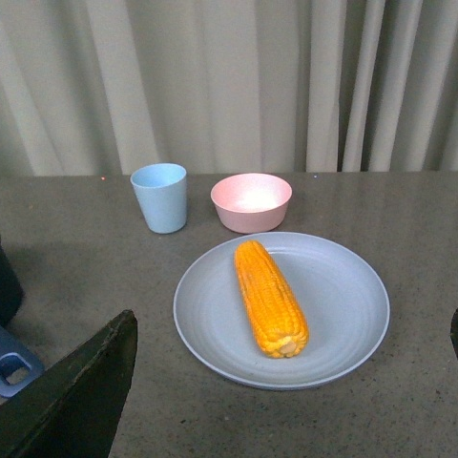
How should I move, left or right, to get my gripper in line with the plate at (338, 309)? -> Right.
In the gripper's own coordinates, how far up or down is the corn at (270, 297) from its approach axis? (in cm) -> 17.1cm down.
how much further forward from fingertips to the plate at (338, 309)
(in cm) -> About 24.3cm.
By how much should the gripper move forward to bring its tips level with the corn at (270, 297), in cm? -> About 21.6cm.
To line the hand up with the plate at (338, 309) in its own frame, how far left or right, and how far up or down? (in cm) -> 7.5cm right, then 21.1cm down.
